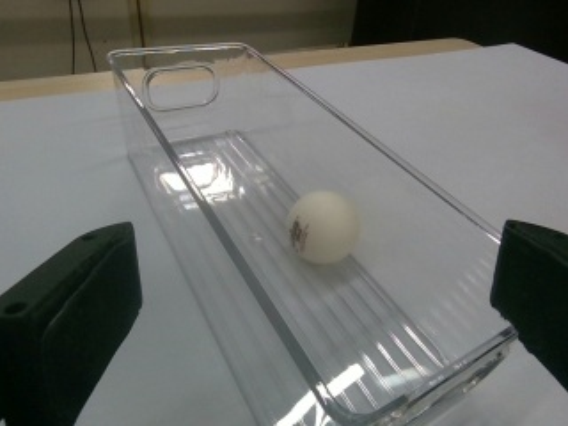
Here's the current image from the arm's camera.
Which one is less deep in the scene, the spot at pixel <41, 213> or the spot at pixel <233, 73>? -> The spot at pixel <41, 213>
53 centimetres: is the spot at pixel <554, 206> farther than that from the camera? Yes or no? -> No
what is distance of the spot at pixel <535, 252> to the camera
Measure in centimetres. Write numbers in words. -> Eight centimetres
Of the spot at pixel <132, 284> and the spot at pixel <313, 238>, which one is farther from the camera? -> The spot at pixel <313, 238>
